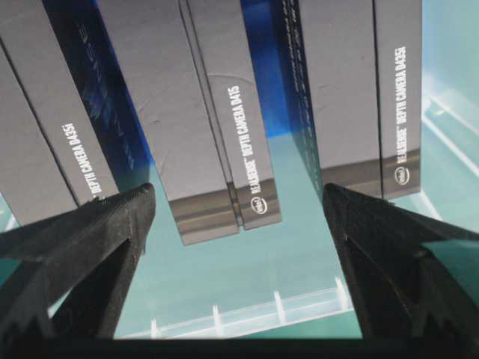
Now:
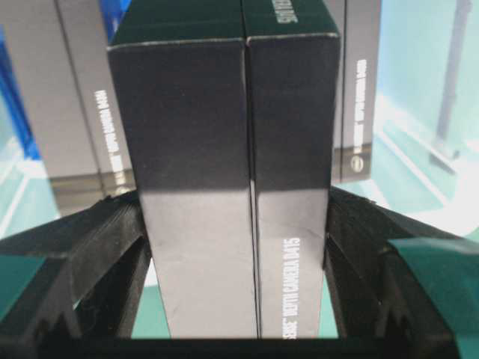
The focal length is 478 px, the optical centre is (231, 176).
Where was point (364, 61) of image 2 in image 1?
[402, 49]
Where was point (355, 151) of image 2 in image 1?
[399, 161]
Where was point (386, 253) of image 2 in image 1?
on the gripper
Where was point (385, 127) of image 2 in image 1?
[433, 115]
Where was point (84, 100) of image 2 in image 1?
[50, 138]
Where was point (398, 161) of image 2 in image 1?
[453, 159]
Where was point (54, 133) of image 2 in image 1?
[21, 179]
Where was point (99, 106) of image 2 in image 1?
[71, 142]
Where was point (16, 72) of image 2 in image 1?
out of view
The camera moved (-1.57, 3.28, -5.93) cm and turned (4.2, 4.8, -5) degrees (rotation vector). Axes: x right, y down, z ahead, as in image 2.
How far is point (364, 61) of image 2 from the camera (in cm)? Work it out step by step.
Match in image 1: (402, 49)
Lens distortion: small
Without the rotation = (402, 49) rotated by (-4.2, -4.8, 5) degrees = (364, 102)
Disparity in y = 102 - 61 = 41 px
Pixels from centre = 102 - 176 = -74 px
Depth = (focal length * move down - pixels from centre * move ahead) / disparity = (478 * 3.28 - (-74) * (-5.93)) / 41 = (1567.84 - 438.82) / 41 = 1129.02 / 41 = 27.5 cm
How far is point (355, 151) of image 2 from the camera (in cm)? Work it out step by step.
Match in image 1: (399, 161)
Lens distortion: small
Without the rotation = (399, 161) rotated by (-4.2, -4.8, 5) degrees = (355, 209)
Disparity in y = 209 - 151 = 58 px
Pixels from centre = 209 - 176 = 33 px
Depth = (focal length * move down - pixels from centre * move ahead) / disparity = (478 * 3.28 - 33 * (-5.93)) / 58 = (1567.84 - (-195.69)) / 58 = 1763.53 / 58 = 30.4 cm
